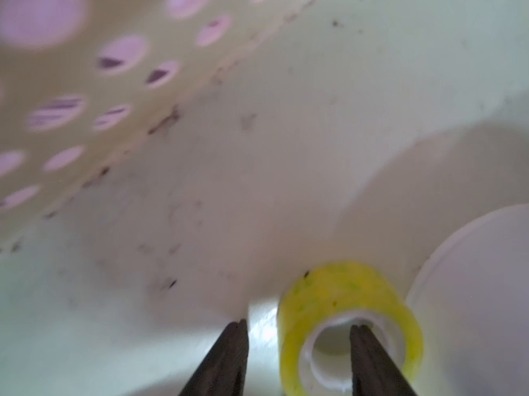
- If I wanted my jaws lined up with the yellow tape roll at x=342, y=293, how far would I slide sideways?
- 1.3cm right.
